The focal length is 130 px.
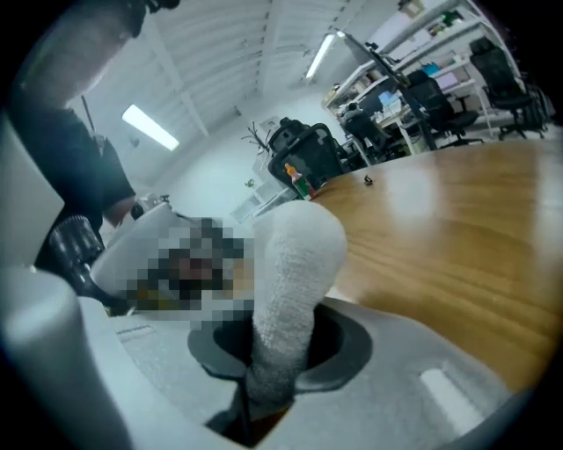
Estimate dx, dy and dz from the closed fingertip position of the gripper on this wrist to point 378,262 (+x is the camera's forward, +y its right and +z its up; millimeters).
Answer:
(29, 120, 9)

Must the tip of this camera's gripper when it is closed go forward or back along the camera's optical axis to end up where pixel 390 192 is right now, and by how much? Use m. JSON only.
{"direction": "forward", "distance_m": 0.111}

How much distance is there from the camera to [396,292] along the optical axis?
3.73 inches

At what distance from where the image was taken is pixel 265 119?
2.394 meters

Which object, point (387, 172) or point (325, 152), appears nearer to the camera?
point (387, 172)

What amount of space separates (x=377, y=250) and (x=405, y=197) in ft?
0.385

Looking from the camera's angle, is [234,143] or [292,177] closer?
[292,177]

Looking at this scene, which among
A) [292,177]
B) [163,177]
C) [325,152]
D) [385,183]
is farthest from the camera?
[163,177]

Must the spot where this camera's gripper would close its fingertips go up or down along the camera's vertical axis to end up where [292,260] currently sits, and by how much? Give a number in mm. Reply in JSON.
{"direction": "up", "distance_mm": 32}

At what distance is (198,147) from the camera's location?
2.297 m

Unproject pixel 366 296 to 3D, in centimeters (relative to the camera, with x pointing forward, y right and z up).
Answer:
(11.5, 8.6, -7.4)

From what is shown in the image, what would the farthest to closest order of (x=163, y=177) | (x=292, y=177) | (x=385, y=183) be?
(x=163, y=177)
(x=292, y=177)
(x=385, y=183)

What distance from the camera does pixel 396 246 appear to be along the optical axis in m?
0.131

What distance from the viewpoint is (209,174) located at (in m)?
2.422

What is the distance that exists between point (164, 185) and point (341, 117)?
353.6 cm

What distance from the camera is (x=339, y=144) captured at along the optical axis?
260.2 centimetres

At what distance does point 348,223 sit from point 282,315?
0.217m

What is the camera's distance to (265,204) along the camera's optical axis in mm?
1765

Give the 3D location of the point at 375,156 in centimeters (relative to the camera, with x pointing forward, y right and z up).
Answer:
(178.6, 150.8, 114.2)

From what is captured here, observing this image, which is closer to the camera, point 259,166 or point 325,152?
point 325,152

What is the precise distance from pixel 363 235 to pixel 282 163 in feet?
2.811

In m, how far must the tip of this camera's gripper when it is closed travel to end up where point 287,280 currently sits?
0.038

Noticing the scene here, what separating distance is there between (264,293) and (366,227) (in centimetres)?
19.5

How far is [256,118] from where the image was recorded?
7.792 feet

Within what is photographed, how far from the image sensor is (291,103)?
8.064 feet

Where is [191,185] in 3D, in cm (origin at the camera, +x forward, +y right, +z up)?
(237.3, -190.6, 81.7)

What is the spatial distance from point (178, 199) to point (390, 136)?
12.864ft
